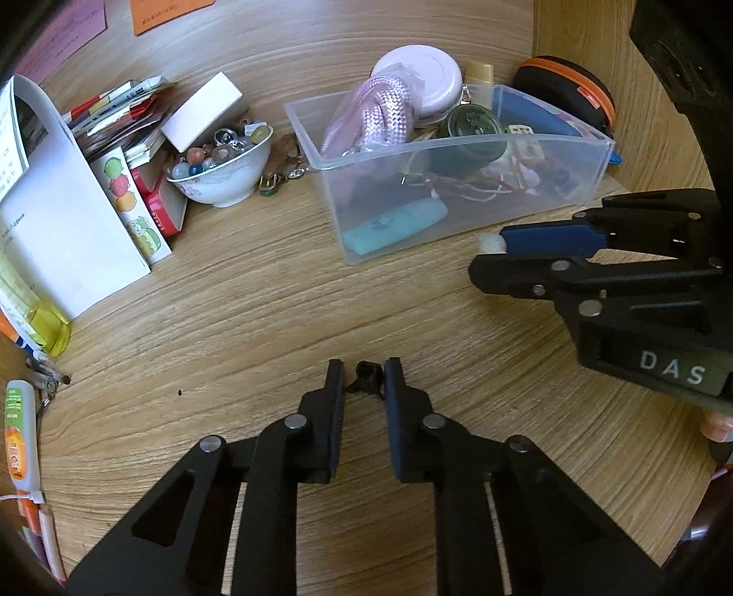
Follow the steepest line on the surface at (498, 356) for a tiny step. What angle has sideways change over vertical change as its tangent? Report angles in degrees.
~90 deg
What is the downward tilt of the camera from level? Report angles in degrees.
~52 deg
